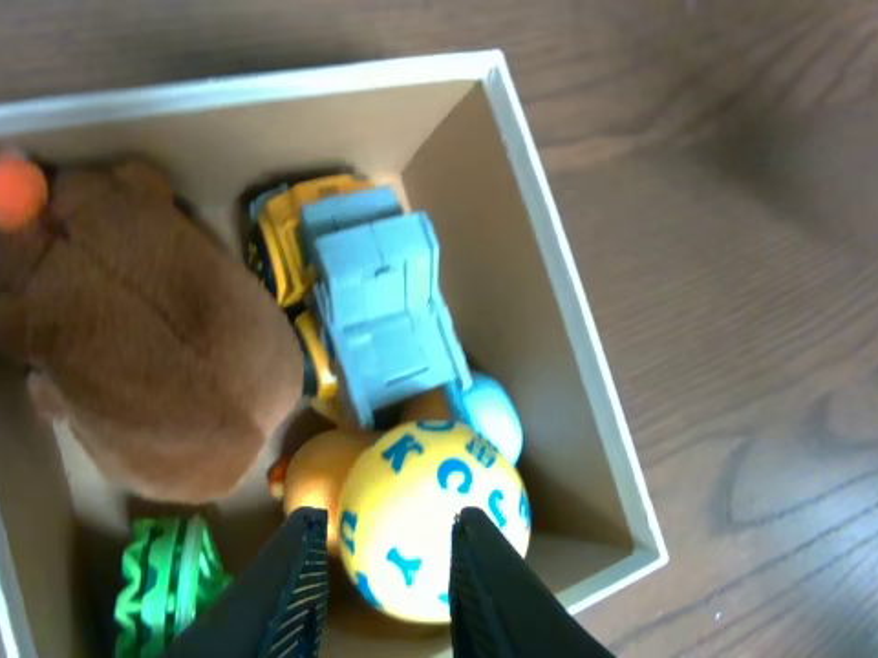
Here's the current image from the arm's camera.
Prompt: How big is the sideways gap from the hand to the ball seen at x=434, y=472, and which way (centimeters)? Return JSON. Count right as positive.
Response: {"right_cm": 1.7}

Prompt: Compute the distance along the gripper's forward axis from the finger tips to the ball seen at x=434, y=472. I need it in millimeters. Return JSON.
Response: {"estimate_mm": 68}

